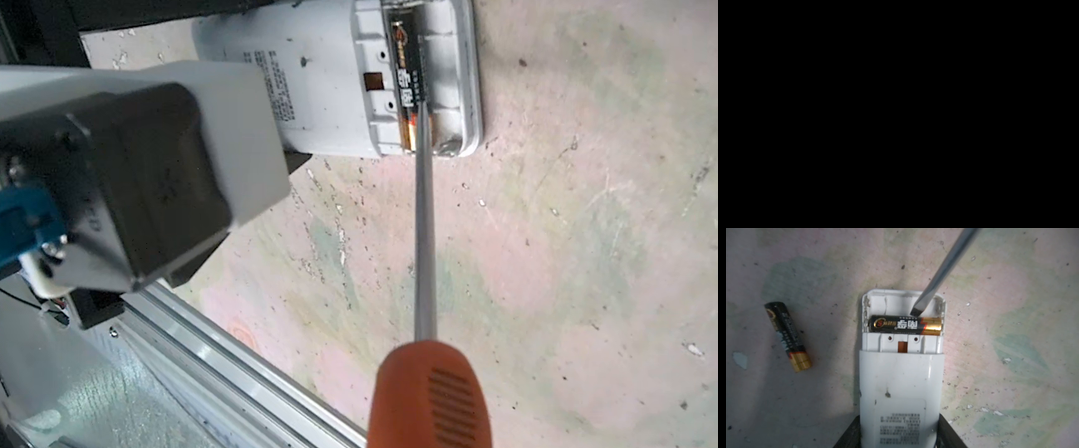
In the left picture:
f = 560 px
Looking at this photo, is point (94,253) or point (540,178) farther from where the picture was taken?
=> The farther one is point (540,178).
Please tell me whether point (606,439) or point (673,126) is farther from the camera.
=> Farther: point (606,439)
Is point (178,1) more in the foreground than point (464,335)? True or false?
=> True.
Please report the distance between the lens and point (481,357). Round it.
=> Roughly 9 in from the viewpoint.
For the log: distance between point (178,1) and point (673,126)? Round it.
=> Estimated: 6 in.
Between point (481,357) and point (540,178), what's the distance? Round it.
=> Looks like 3 in.
